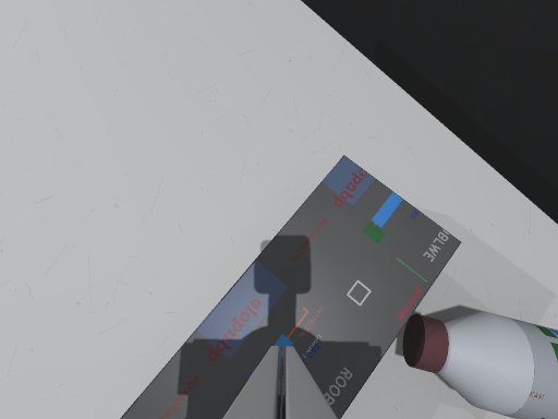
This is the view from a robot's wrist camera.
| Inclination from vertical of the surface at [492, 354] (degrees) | 60° |
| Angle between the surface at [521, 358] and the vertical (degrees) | 79° |
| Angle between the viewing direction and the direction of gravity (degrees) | 15° |
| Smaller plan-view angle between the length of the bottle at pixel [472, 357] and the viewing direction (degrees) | 78° |
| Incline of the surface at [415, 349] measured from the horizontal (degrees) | 90° |
